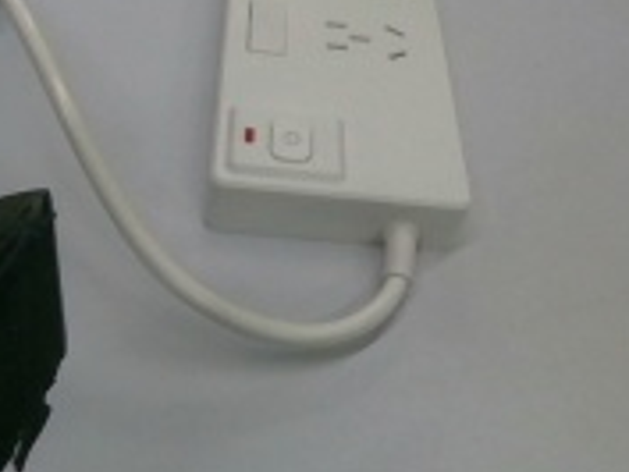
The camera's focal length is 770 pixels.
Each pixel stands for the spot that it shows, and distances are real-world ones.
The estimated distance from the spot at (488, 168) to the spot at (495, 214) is 0.022 m.
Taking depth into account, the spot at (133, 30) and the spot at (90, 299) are 0.127 m apart.
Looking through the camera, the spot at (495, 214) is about 0.285 m away.
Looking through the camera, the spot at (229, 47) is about 0.276 m away.
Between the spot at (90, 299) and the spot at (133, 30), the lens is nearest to the spot at (90, 299).
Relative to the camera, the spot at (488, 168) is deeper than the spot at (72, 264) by 0.056 m.
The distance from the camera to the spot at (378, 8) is 0.304 m.
